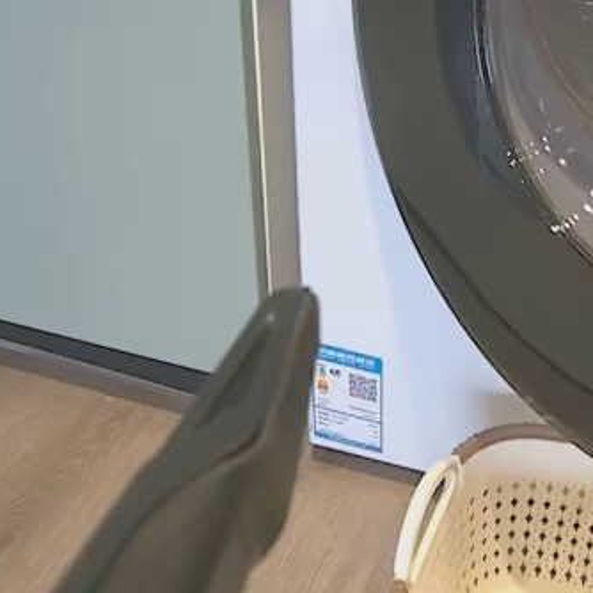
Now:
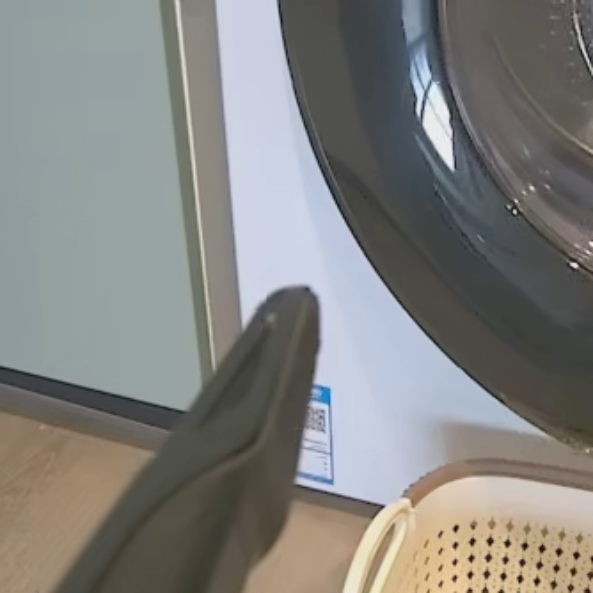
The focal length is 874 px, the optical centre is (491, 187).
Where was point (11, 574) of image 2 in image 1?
[83, 529]
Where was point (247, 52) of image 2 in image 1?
[316, 44]
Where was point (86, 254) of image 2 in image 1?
[159, 232]
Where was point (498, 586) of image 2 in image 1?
[537, 546]
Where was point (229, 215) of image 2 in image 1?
[294, 196]
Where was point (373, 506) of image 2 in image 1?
[417, 470]
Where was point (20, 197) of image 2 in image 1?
[100, 179]
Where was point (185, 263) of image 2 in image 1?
[251, 240]
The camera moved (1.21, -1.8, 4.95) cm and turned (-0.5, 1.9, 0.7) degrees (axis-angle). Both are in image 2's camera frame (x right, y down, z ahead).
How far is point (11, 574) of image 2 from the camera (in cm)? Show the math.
Same point in image 1: (83, 529)
Lens distortion: too large to triangulate
Depth by eye ≈ 70.0 cm
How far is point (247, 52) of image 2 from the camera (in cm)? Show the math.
Same point in image 1: (316, 44)
Lens distortion: small
Corrected for the turn = (316, 44) rotated by (0.5, -1.9, -0.7) degrees = (284, 37)
Disparity in x = 284 − 247 = 37 px
Pixels from centre = 284 − 491 = -207 px
Depth = (focal length × move right − pixels from centre × move ahead) ÷ disparity = (874 × 1.21 − (-207) × 4.95) ÷ 37 = (1057.54 − (-1024.65)) ÷ 37 = 2082.19 ÷ 37 = 56.3 cm
